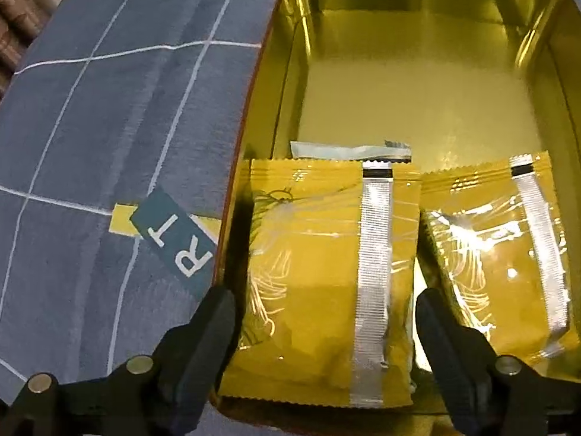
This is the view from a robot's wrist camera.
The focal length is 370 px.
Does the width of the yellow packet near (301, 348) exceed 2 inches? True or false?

true

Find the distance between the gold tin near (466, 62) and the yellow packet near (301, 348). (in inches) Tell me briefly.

7 inches or so.

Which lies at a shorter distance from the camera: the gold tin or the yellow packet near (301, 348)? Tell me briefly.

the yellow packet

